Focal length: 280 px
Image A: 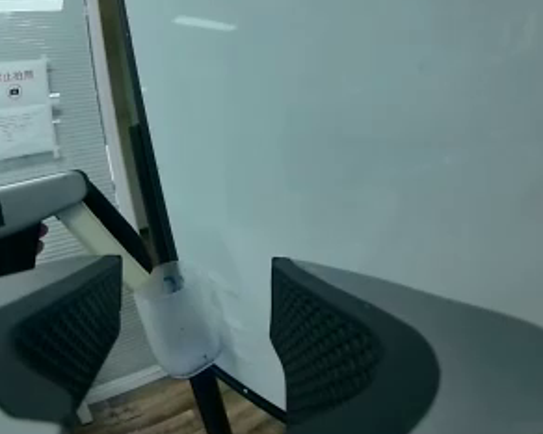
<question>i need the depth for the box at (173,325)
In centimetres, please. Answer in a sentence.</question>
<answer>Looking through the camera, the box at (173,325) is about 25.6 centimeters away.</answer>
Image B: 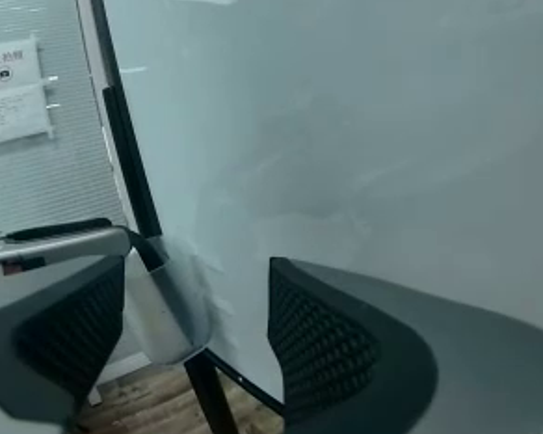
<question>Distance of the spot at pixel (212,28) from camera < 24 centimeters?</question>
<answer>Yes</answer>
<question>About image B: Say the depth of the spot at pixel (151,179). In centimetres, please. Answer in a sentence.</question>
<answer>The depth at the spot at pixel (151,179) is 26.3 centimeters.</answer>
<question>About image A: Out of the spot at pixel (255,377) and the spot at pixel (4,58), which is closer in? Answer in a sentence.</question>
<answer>Of the spot at pixel (255,377) and the spot at pixel (4,58), the one in front from the camera's view is the spot at pixel (255,377).</answer>
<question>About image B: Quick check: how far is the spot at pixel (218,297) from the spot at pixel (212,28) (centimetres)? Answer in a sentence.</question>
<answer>The Euclidean distance from the spot at pixel (218,297) to the spot at pixel (212,28) measures 21.0 centimeters.</answer>
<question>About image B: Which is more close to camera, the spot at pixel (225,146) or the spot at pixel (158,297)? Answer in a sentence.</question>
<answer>When the spot at pixel (225,146) and the spot at pixel (158,297) are compared by distance to the camera, the closer is the spot at pixel (225,146).</answer>
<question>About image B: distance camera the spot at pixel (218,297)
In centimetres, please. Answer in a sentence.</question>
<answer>The spot at pixel (218,297) has a depth from the camera of 24.8 centimeters.</answer>
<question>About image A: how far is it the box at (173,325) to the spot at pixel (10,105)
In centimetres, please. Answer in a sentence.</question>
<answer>Measured point to point, the box at (173,325) and the spot at pixel (10,105) are 124.7 centimeters apart.</answer>
